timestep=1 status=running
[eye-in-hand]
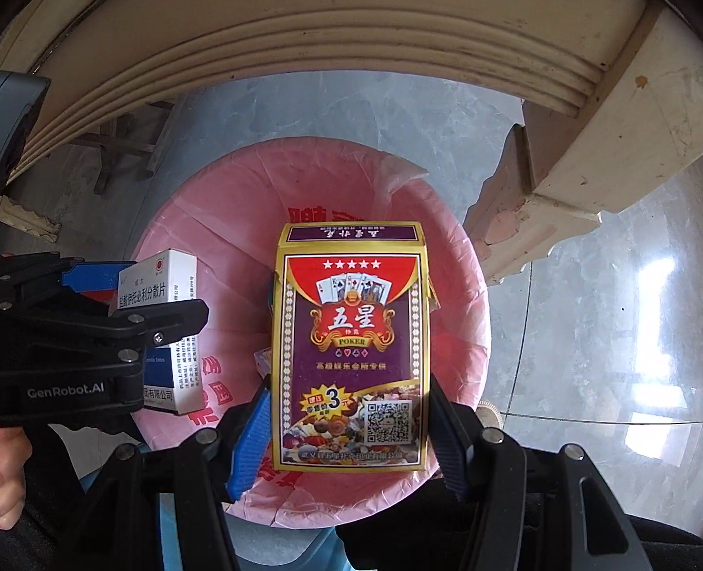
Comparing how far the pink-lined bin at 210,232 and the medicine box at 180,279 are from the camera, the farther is the pink-lined bin.
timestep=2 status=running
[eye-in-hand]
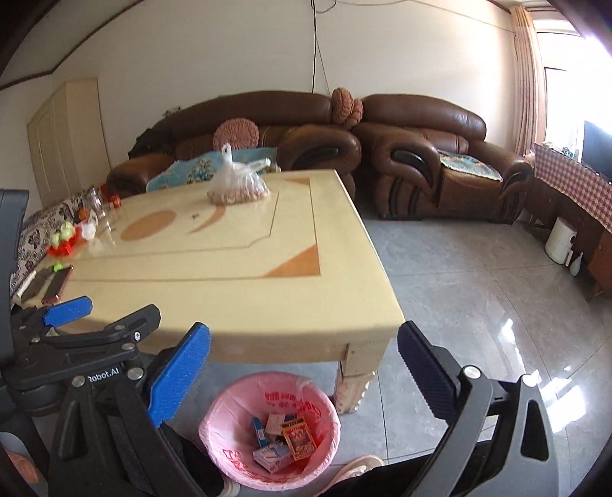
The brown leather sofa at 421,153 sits 1233mm from the camera.
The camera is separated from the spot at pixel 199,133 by 1713mm.
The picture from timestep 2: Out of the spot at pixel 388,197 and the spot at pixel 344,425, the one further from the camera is the spot at pixel 388,197.
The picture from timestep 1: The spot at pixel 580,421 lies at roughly 356mm from the camera.
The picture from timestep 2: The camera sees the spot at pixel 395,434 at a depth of 512mm.
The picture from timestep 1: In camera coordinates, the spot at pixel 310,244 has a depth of 117mm.
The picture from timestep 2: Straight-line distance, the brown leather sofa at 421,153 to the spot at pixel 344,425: 1469mm.
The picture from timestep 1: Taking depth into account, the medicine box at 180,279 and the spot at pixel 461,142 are 536mm apart.
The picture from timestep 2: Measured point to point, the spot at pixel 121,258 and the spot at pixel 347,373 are 620mm apart.
